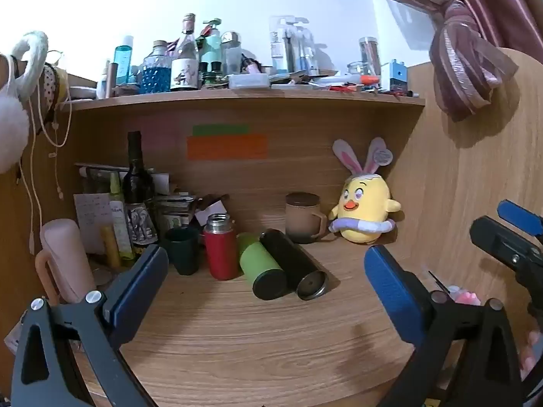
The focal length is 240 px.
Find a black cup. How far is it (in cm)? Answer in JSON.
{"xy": [180, 242], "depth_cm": 41.5}
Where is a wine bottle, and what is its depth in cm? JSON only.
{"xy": [184, 68], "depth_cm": 37.1}
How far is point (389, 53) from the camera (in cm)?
56.5
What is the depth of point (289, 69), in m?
0.53
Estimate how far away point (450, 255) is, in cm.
35.1
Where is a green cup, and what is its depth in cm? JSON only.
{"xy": [265, 275], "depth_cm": 36.7}
